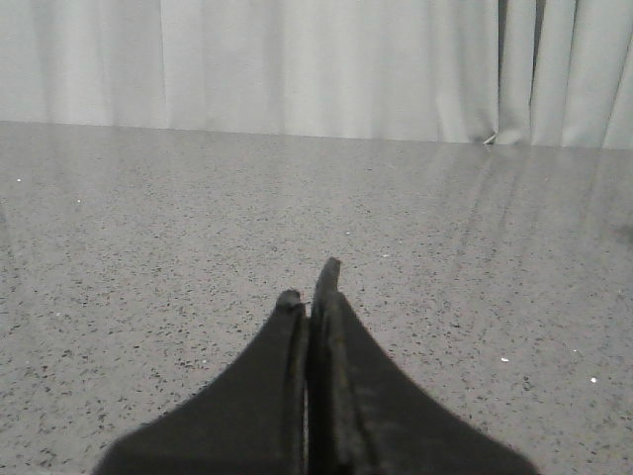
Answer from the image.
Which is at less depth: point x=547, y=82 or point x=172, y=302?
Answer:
point x=172, y=302
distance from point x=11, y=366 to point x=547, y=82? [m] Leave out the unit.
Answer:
0.777
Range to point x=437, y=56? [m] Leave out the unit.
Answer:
0.737
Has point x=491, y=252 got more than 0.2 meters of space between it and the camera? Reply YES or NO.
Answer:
YES
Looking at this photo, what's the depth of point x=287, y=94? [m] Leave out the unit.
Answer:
0.758
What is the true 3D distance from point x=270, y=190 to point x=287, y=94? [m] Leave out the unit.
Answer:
0.289
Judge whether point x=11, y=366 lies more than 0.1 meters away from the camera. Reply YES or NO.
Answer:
YES
